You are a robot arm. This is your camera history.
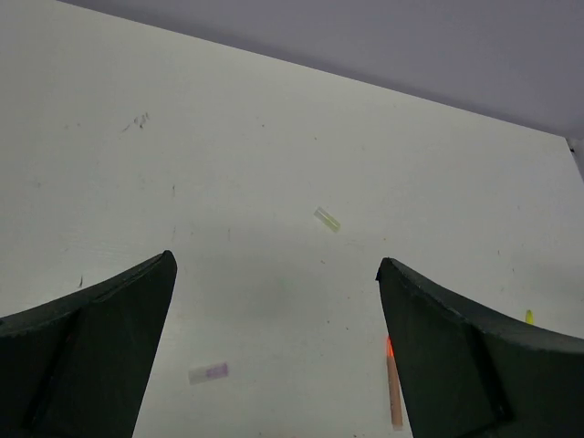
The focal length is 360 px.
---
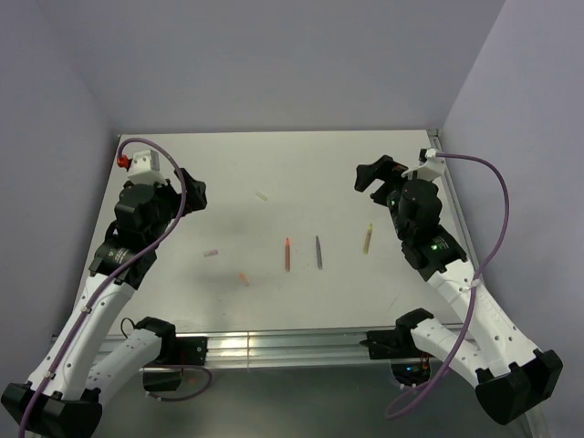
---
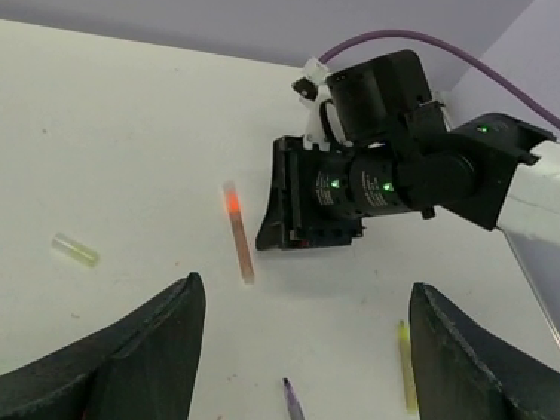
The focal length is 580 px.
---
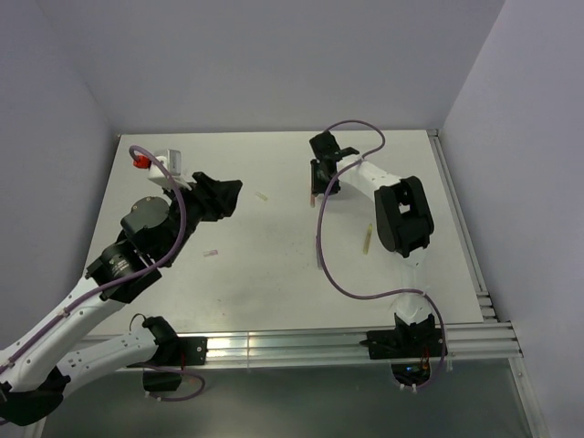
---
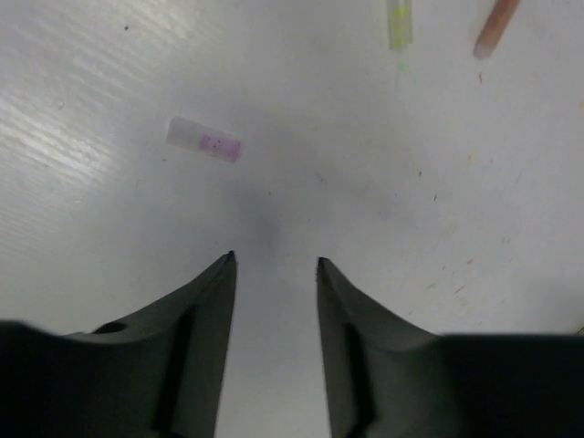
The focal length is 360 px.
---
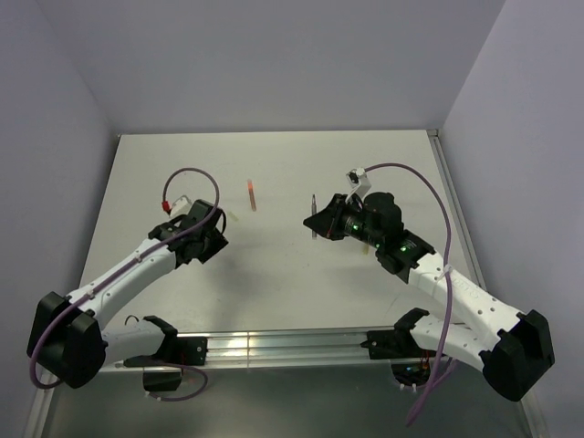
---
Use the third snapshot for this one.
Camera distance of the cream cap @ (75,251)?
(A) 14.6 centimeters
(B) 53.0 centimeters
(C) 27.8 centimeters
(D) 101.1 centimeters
(B) 53.0 centimeters
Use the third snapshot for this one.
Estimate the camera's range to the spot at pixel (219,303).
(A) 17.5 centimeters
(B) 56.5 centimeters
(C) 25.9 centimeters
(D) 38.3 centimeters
(B) 56.5 centimeters
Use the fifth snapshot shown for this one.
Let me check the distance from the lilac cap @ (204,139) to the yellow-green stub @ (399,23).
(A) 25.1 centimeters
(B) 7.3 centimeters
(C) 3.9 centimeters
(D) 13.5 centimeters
(D) 13.5 centimeters
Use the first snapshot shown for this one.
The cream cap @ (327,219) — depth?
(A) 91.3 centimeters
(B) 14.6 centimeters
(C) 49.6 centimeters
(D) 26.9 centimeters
(C) 49.6 centimeters
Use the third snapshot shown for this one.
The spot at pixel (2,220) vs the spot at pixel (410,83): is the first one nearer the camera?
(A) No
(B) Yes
(A) No
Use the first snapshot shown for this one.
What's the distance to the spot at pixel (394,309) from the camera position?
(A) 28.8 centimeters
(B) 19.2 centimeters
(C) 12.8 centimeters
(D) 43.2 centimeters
(C) 12.8 centimeters
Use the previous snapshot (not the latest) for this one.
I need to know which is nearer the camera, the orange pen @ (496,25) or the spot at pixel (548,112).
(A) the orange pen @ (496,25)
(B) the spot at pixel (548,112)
(A) the orange pen @ (496,25)
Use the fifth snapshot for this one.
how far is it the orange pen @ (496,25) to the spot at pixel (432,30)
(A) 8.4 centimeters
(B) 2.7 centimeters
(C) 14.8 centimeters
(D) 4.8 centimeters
(D) 4.8 centimeters
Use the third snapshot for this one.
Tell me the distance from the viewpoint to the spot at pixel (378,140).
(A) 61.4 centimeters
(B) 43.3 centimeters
(B) 43.3 centimeters
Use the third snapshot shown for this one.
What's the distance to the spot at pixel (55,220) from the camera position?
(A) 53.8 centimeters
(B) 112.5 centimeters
(A) 53.8 centimeters
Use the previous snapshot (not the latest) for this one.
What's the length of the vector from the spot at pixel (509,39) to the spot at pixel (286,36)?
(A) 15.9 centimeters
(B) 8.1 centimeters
(A) 15.9 centimeters
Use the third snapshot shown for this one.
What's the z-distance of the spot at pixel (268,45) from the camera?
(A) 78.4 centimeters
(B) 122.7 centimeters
(A) 78.4 centimeters
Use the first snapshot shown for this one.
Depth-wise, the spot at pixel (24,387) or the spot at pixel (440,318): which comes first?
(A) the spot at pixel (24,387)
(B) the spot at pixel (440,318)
(A) the spot at pixel (24,387)
